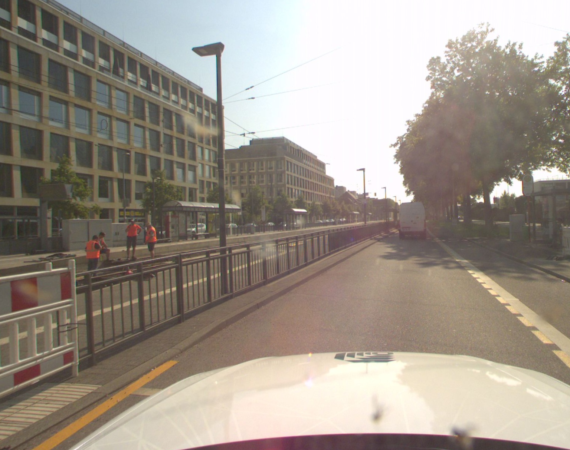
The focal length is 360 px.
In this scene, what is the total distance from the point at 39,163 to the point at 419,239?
122ft

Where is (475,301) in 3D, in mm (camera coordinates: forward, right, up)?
(5895, 3403, -1356)

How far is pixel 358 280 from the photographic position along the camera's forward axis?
340 inches

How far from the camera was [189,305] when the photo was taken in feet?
19.0

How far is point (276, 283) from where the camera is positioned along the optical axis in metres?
8.24

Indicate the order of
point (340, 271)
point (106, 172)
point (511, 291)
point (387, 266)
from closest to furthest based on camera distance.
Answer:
point (511, 291), point (340, 271), point (387, 266), point (106, 172)

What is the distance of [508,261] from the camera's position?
11.2 m

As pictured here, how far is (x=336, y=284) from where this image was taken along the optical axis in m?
8.16

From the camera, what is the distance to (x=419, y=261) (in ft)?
38.3

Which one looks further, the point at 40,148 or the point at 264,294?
the point at 40,148

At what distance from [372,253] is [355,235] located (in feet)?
10.7

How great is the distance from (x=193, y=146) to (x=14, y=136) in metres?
27.2

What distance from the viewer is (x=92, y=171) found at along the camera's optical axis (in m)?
46.0

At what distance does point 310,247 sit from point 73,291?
774cm

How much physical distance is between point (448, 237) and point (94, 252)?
70.3 ft

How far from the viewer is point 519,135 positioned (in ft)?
89.8

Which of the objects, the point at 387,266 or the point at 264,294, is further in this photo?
the point at 387,266

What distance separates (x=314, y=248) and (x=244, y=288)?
15.5 feet

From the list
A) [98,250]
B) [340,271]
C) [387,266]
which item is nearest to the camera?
[340,271]

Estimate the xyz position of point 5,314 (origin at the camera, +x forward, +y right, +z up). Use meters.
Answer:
(3.49, -2.19, -0.72)

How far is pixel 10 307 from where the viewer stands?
137 inches

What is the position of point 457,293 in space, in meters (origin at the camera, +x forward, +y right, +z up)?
(6.63, 3.45, -1.36)

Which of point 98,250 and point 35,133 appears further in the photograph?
point 35,133
